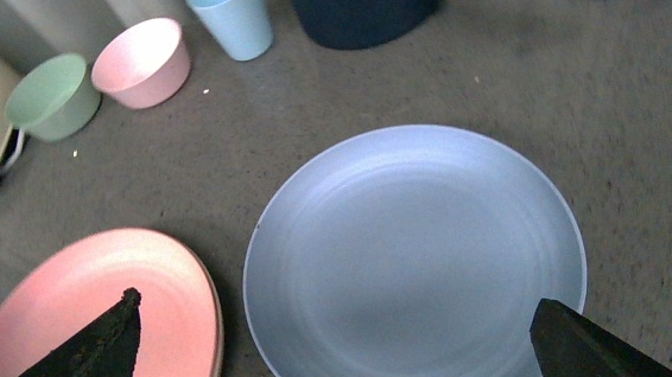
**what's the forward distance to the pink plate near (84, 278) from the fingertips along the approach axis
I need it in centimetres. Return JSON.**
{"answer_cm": 25.2}

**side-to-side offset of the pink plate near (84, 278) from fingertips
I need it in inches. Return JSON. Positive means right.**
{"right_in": -7.6}

